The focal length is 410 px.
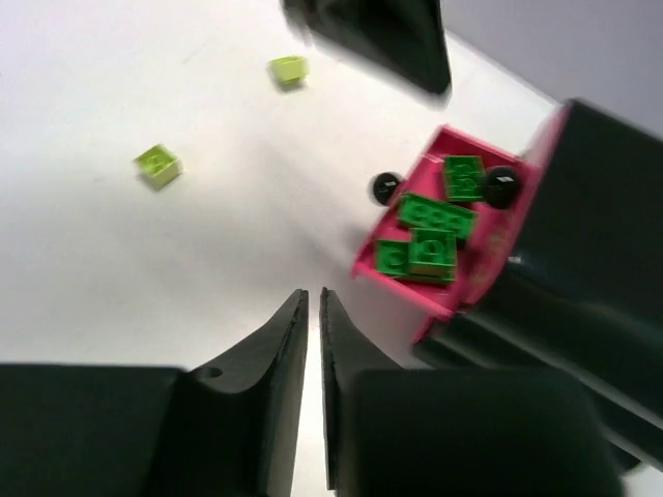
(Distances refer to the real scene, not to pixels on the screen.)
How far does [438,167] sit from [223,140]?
0.244 metres

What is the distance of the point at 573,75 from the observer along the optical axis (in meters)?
0.515

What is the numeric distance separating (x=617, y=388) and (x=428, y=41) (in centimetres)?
21.4

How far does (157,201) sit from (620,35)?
1.790 feet

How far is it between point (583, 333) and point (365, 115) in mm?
369

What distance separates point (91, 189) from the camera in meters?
0.418

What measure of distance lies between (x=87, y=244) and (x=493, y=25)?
0.565 m

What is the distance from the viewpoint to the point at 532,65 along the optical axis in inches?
21.30

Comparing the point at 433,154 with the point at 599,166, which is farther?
the point at 433,154

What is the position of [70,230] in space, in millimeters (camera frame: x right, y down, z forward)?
(-258, -24, 397)

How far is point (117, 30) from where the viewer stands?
52.0 centimetres

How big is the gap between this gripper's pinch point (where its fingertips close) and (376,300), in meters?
0.257

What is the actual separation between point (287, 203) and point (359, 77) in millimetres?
218

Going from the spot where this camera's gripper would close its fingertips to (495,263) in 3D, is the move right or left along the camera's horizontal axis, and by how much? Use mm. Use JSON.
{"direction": "right", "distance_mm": 102}

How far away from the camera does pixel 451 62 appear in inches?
22.14

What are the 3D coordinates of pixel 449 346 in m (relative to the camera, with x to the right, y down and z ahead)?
(0.086, 0.067, 0.295)

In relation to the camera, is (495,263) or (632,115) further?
(632,115)

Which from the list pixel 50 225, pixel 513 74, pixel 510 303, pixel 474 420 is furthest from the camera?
pixel 513 74

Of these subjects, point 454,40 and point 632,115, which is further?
point 454,40

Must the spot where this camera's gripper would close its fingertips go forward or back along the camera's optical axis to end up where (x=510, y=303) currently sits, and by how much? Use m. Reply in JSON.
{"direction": "forward", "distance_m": 0.078}

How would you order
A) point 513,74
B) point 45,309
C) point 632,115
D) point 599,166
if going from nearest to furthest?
point 599,166 → point 45,309 → point 632,115 → point 513,74

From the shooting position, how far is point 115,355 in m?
0.352

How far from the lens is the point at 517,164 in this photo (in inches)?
13.58

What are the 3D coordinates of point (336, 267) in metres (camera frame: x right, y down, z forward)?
(0.004, 0.013, 0.411)

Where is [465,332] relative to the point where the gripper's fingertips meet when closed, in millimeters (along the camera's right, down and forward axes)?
(98, 37, 127)

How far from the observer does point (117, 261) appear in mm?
389

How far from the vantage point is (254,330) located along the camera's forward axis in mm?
102
